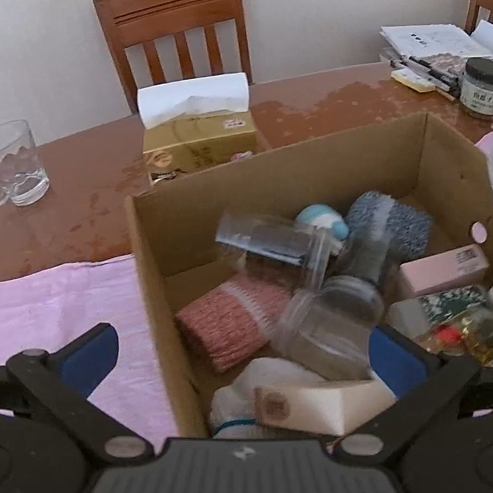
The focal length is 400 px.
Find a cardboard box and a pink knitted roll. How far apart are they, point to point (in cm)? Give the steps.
Cardboard box: at (181, 146), depth ≈ 43.7 cm
Pink knitted roll: at (231, 322), depth ≈ 29.4 cm
Difference in the image plane ≈ 17.3 cm
Depth difference = 43.7 - 29.4 = 14.3 cm
Total distance = √(difference in the image plane² + depth difference²) = √(17.3² + 14.3²) = 22.4 cm
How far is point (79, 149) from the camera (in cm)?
56.4
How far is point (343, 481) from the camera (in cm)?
5.0
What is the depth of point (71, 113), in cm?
105.3
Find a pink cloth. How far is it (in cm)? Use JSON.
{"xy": [42, 309], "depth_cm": 35.7}
